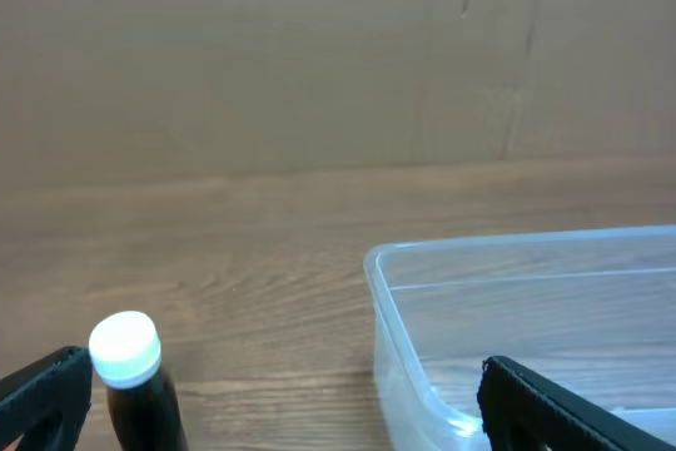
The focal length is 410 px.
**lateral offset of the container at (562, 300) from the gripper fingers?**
It's 19.7 cm right.

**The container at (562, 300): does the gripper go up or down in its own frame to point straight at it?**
It's down in the gripper's frame.

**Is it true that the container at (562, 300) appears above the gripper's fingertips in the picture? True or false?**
True.

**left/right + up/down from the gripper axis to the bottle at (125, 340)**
Shift 7.0 cm left and 5.3 cm down.

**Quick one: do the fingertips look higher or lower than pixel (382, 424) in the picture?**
In the picture, the fingertips appear higher than pixel (382, 424).

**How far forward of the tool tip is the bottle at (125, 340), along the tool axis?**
Around 6.9 cm forward.

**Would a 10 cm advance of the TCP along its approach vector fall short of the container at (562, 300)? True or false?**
true

